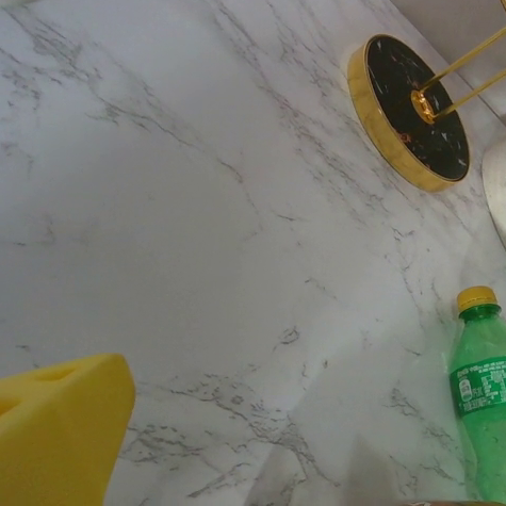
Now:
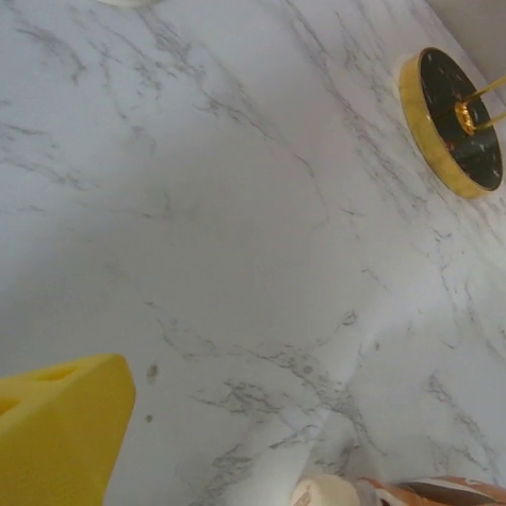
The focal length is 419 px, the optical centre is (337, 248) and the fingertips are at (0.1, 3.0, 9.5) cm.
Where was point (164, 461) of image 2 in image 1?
out of view
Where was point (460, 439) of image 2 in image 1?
[431, 455]
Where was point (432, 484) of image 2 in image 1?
out of view
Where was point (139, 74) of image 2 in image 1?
[10, 82]
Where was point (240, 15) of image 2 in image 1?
[147, 11]
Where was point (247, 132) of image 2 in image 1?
[157, 140]
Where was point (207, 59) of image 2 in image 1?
[103, 61]
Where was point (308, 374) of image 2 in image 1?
[238, 405]
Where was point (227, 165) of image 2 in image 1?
[130, 178]
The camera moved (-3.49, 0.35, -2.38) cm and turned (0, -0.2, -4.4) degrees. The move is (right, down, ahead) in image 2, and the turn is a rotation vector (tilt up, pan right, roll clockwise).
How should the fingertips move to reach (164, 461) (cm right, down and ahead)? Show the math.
Match in image 1: out of view, so can't triangulate
Estimated depth ≈ 15.4 cm
Right of the camera ≈ -6.4 cm
Down from the camera ≈ 8.0 cm
From the fingertips = (right, down, depth) - fingertips = (-6.4, 8.0, 15.4) - (0.1, 3.0, 9.5) = (-6.5, 5.0, 5.9) cm
Is that point where the fingertips would close? no
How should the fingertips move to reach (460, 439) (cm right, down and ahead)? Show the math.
Match in image 1: (431, 455)
Lens distortion: small
Without the rotation = (431, 455) rotated by (0, 0.2, 4.4) degrees = (416, 462)
Shift in x = 416 - 460 = -44 px
Pixels from centre = 416 - 337 = 79 px
Depth = (focal length × move right - pixels from centre × move ahead) / shift = (419 × (-3.49) - 79 × (-2.38)) / (-44) = (-1462.31 - (-188.02)) / (-44) = -1274.29 / (-44) = 29.0 cm
Right of the camera ≈ 8.6 cm
Down from the camera ≈ 13.3 cm
From the fingertips = (right, down, depth) - fingertips = (8.6, 13.3, 29.0) - (0.1, 3.0, 9.5) = (8.5, 10.3, 19.5) cm
Is that point where the fingertips would close? no
